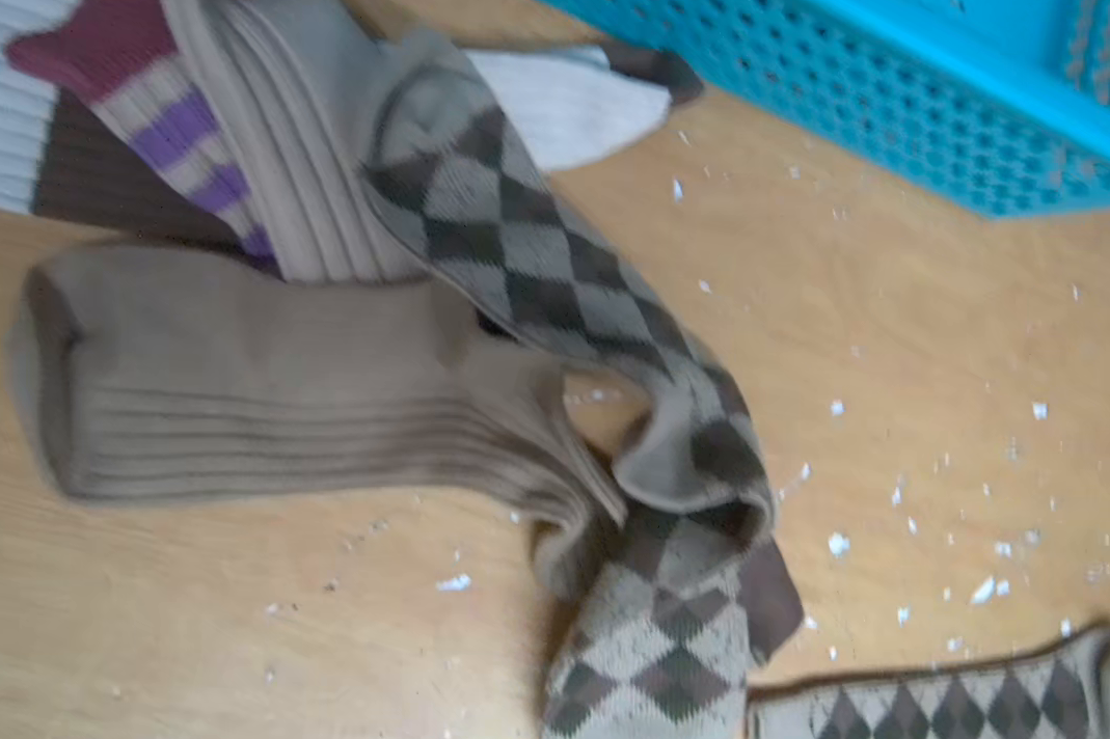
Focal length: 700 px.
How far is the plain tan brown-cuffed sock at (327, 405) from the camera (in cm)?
21.9
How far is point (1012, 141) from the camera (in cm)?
24.1
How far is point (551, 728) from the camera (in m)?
0.246
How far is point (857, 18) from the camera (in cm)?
19.1
